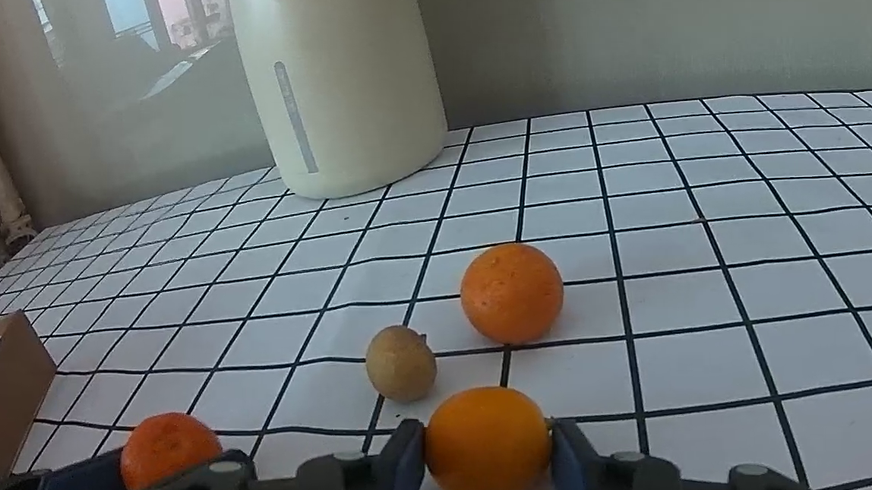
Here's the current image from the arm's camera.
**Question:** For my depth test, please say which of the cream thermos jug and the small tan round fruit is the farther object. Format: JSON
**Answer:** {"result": "cream thermos jug"}

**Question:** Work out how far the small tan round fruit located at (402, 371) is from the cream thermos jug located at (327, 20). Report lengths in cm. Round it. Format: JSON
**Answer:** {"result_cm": 24}

